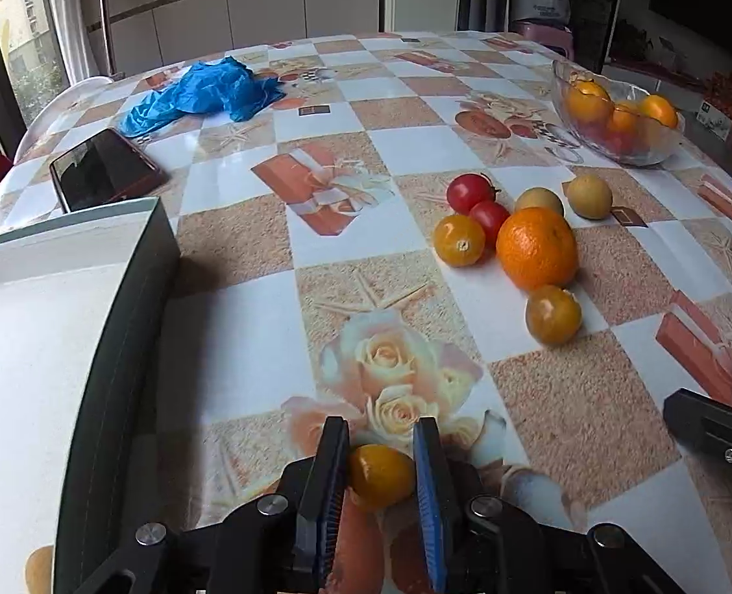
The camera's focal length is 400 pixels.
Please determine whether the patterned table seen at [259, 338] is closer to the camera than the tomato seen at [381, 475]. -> no
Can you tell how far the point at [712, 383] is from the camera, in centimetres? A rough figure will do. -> Estimated at 13 cm.
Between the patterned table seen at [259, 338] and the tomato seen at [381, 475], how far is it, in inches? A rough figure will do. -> That's roughly 3 in.
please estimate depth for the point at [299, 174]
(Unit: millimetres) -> Approximately 234 mm.
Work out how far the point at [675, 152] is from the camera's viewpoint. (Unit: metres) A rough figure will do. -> Around 0.29 m.
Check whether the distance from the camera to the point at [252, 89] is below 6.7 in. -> no
